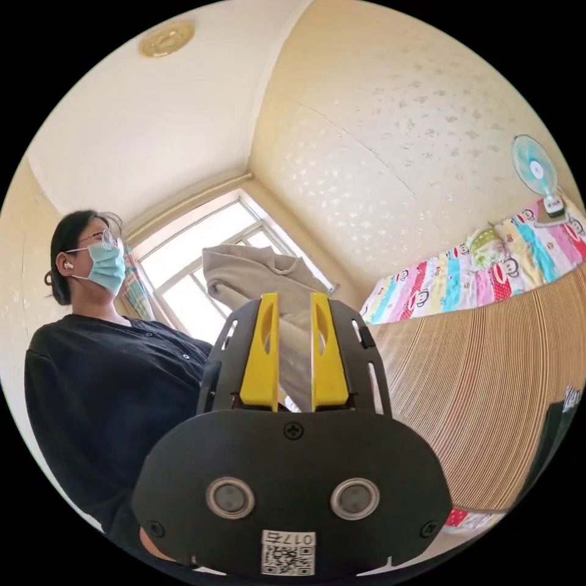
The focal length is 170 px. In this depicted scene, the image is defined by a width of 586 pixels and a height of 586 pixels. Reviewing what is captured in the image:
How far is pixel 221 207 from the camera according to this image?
1953 mm

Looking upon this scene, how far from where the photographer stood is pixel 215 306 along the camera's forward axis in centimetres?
170.8

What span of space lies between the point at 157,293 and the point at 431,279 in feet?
8.118

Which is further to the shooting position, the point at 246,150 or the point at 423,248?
the point at 246,150

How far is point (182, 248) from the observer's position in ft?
5.690

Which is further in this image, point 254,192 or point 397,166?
point 254,192

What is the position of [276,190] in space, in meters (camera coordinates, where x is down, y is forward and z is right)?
(-1.323, 1.846, -0.211)

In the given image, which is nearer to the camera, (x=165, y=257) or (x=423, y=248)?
(x=423, y=248)

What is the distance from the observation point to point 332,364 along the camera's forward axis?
0.071m

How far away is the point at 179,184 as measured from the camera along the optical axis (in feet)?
4.443

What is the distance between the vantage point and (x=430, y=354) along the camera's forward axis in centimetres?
55.9

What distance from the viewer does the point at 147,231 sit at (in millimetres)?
1331

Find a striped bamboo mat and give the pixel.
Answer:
(482, 378)

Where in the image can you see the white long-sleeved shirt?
(256, 272)

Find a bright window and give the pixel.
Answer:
[201,245]

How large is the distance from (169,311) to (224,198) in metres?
1.499

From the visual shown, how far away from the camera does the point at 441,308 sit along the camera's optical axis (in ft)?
2.274

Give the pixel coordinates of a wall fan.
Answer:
[533, 168]

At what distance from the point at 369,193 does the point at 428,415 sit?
1.477 meters

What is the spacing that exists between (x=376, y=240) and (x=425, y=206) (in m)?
0.563

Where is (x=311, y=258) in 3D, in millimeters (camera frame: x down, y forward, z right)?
(-473, 1949, 196)

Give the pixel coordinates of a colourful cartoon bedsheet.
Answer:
(464,274)
